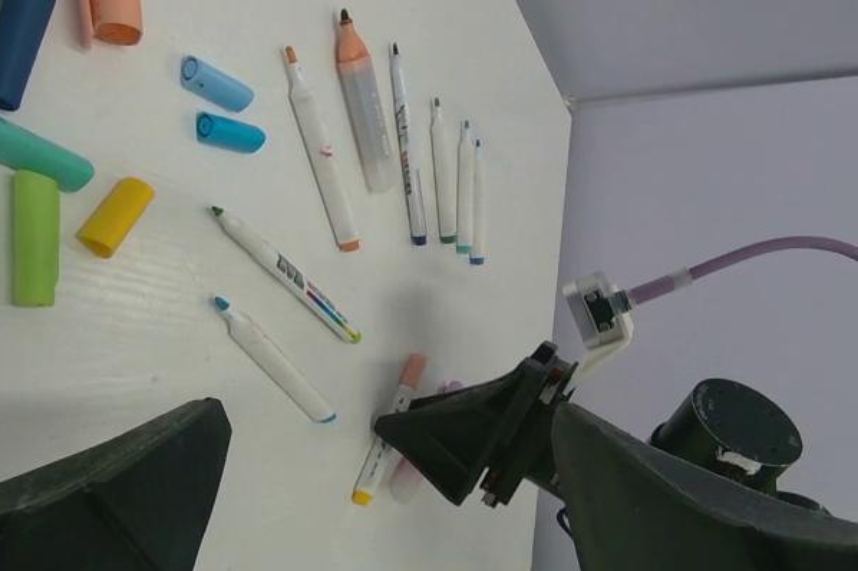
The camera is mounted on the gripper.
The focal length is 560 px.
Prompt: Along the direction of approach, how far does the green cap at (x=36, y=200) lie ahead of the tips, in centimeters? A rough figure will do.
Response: Roughly 6 cm ahead of the tips.

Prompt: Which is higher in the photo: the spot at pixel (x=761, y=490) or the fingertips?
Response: In the photo, the fingertips appear higher than the spot at pixel (x=761, y=490).

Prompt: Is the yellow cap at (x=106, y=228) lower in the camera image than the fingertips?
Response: No.

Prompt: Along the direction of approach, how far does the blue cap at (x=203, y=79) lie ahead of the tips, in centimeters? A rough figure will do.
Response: Roughly 15 cm ahead of the tips.

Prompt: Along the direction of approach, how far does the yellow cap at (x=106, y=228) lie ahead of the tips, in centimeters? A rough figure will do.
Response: Roughly 7 cm ahead of the tips.

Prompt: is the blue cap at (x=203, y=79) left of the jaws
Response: Yes.

